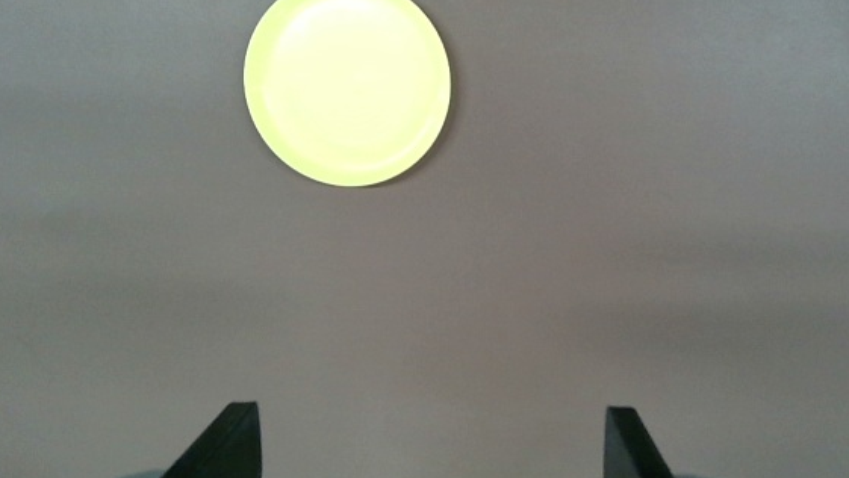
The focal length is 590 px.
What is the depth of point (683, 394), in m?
0.594
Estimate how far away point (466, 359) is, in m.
0.589
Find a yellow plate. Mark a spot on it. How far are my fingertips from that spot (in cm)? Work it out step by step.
Where the fingertips would meet: pixel (438, 421), depth ~ 16.4 cm
Yellow plate: pixel (347, 68), depth ~ 53.0 cm
Ahead = object depth - fingertip depth = 53.0 - 16.4 = 36.6 cm
Right of the fingertips ~ -10.7 cm
Down from the fingertips ~ -18.6 cm
Straight-line distance = sqrt(ahead**2 + right**2 + down**2) = sqrt(36.6**2 + (-10.7)**2 + (-18.6)**2) = 42.4 cm
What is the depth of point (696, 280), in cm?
57.0
